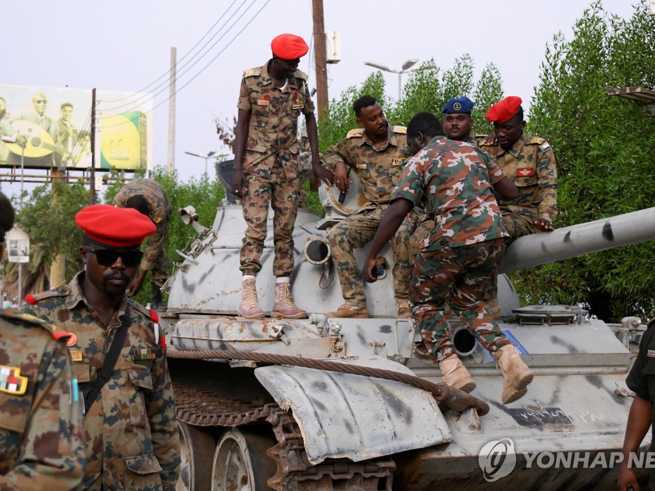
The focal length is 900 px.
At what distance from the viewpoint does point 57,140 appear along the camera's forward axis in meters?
46.4

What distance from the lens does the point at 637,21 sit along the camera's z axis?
12148 millimetres

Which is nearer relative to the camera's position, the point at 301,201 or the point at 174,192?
the point at 301,201

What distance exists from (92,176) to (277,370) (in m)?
24.9

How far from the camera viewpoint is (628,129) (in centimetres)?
1132

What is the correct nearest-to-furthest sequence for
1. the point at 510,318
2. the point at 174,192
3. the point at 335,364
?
1. the point at 335,364
2. the point at 510,318
3. the point at 174,192

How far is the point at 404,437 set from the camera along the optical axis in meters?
4.97

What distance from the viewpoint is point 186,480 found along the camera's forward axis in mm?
7300

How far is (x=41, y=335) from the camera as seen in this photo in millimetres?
2307

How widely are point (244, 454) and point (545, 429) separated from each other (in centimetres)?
196

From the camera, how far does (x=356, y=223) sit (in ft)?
21.6

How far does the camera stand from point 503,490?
577 cm

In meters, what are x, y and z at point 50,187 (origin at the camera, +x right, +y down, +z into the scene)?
(-11.98, -2.50, 38.85)

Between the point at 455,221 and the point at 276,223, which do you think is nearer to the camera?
the point at 455,221

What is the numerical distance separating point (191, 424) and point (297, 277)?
145cm

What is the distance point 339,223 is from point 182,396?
221cm

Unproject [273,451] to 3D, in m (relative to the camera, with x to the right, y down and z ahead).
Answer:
(-0.31, 1.17, 5.08)

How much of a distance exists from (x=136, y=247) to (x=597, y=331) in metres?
3.94

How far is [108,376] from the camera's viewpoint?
141 inches

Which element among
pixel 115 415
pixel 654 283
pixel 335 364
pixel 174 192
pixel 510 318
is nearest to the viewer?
pixel 115 415

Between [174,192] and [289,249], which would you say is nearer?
[289,249]

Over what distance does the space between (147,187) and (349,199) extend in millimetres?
2403

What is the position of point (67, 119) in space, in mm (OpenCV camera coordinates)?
(-13581, -6582, 46955)
